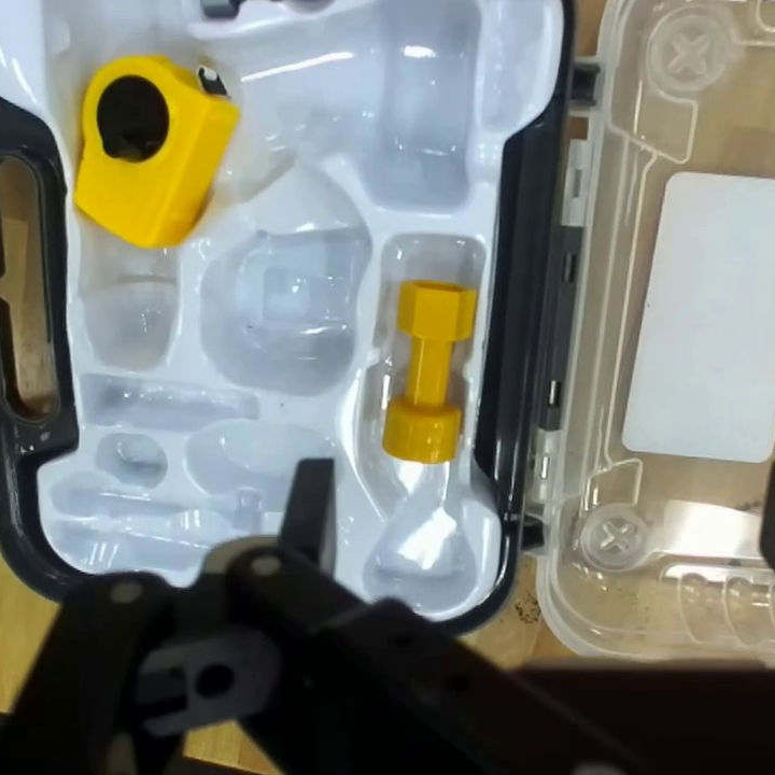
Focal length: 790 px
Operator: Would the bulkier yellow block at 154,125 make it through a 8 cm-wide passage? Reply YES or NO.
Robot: YES.
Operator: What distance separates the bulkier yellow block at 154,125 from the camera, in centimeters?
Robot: 27.7
